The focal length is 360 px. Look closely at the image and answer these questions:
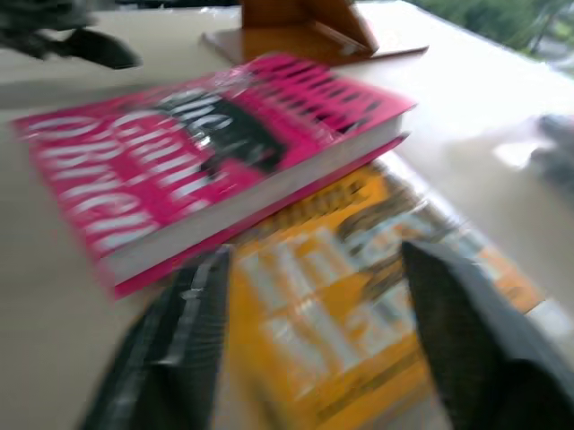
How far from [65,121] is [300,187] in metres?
0.156

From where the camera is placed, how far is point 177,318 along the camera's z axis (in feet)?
0.220

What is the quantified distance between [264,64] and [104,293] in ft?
0.778

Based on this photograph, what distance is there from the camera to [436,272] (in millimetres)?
81

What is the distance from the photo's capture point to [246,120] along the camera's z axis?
236 millimetres

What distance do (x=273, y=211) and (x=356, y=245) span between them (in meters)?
0.051

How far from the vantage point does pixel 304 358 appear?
14.6 centimetres

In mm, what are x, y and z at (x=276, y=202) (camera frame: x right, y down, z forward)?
(-3, -8, 209)

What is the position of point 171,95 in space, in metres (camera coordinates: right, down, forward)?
(-0.081, -0.088, 0.257)

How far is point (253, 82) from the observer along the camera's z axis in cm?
28.1

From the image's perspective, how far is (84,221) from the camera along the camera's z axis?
159 millimetres

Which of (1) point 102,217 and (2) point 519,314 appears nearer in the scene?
(2) point 519,314

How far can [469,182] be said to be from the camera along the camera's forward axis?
10.95 inches

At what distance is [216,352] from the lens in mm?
79

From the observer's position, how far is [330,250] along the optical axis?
0.195m

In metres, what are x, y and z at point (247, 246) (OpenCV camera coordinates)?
(-0.019, 0.017, 0.195)

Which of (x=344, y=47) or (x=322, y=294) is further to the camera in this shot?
(x=344, y=47)

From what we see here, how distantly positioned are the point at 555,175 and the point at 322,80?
20.6 centimetres

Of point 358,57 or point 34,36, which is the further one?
point 358,57

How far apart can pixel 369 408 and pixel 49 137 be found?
0.223 m

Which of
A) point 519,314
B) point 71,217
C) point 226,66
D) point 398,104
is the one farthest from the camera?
point 226,66

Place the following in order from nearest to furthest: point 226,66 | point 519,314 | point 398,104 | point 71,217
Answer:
1. point 519,314
2. point 71,217
3. point 398,104
4. point 226,66

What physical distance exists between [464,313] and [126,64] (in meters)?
0.355
